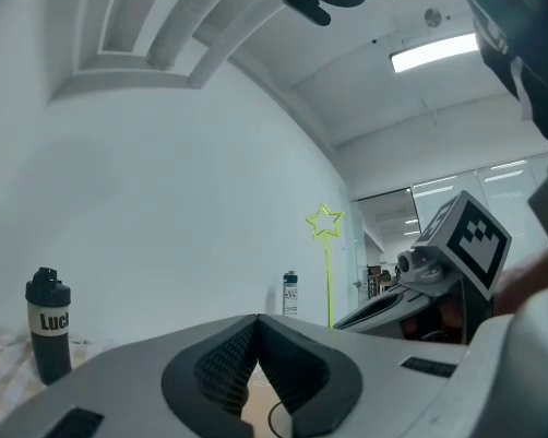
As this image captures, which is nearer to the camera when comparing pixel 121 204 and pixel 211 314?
pixel 121 204

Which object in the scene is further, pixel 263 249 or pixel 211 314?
pixel 263 249

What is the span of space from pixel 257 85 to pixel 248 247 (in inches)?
50.41

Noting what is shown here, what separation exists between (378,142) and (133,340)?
367.9 cm

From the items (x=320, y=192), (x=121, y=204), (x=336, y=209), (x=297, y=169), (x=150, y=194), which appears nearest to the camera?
(x=121, y=204)

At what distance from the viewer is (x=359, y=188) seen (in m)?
2.702

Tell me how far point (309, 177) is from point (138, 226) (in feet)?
4.263

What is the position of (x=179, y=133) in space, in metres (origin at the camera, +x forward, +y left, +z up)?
(0.576, 0.381, 0.356)

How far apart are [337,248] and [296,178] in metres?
0.898

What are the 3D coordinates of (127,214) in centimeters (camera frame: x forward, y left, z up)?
(39.1, 44.1, 1.9)

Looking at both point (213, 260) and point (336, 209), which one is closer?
point (213, 260)

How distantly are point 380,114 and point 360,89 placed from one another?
627 mm

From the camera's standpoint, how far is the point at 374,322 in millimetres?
108

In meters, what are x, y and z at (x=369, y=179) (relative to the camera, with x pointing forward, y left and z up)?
(2.636, -1.658, 0.694)

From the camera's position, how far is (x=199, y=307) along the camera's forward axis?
496 millimetres

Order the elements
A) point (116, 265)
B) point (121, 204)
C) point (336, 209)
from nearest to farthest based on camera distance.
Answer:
1. point (116, 265)
2. point (121, 204)
3. point (336, 209)

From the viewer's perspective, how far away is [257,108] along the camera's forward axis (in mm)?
1048

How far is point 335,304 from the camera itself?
1395mm

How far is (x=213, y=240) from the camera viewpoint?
1.985ft

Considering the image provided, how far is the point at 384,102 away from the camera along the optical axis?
6.782 ft

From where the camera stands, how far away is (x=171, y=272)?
1.505ft

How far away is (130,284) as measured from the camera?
13.96 inches

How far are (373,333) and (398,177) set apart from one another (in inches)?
122.84
